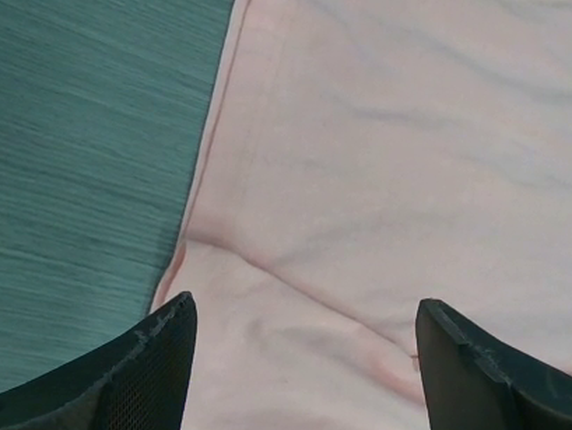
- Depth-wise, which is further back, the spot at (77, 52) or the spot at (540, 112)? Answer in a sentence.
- That would be the spot at (540, 112).
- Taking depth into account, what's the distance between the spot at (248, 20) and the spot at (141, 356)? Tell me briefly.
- Roughly 239 mm.
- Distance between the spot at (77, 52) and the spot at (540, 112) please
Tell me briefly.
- Estimated: 289 mm.
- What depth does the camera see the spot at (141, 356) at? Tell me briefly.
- Somewhere near 100 mm.
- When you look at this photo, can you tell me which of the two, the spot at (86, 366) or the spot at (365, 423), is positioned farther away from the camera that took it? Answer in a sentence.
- My answer is the spot at (365, 423).
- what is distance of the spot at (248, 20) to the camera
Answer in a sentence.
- I'd estimate 301 mm.
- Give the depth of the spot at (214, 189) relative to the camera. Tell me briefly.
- Close to 300 mm.
